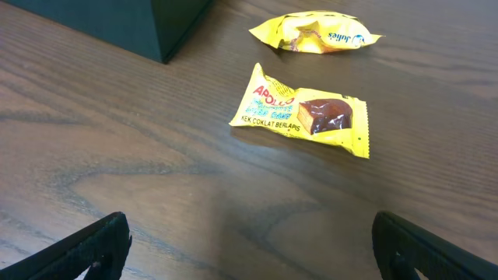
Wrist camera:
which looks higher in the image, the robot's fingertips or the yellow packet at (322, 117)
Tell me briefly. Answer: In the image, the yellow packet at (322, 117) appears higher than the robot's fingertips.
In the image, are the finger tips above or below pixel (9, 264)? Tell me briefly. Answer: The finger tips appear above pixel (9, 264) in the image.
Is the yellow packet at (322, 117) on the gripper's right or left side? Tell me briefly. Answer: Relative to the gripper, the yellow packet at (322, 117) is on the right.
